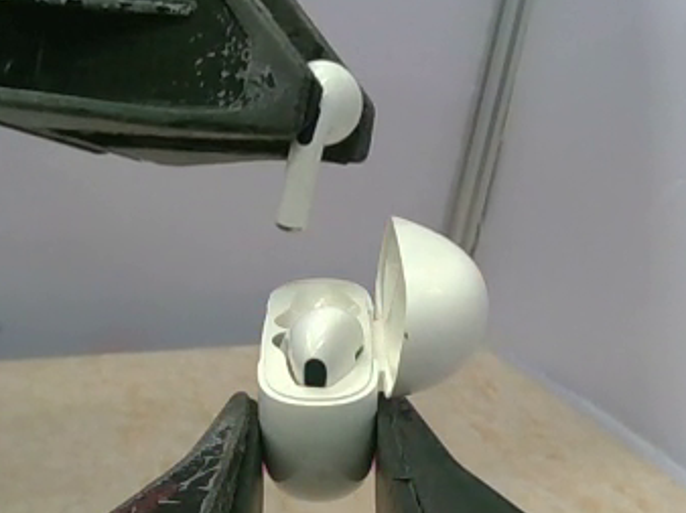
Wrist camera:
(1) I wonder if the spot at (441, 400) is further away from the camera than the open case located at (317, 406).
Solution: yep
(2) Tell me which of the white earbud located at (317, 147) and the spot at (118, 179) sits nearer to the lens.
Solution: the white earbud located at (317, 147)
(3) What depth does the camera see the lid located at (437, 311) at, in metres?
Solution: approximately 0.130 m
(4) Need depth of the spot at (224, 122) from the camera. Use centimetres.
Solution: approximately 15.0 cm
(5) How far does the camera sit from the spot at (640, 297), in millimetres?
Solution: approximately 773 mm
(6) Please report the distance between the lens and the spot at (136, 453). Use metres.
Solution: approximately 0.603 m
